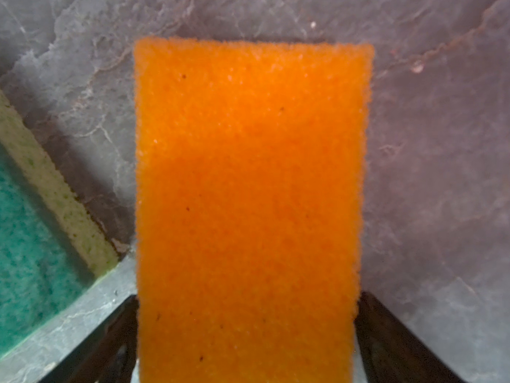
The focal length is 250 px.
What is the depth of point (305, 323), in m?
0.089
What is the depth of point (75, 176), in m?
0.094
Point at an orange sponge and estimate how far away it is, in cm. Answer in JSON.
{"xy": [251, 125], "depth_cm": 8.4}
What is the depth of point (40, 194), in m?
0.081
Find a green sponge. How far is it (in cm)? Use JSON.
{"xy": [4, 249], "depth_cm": 7.6}
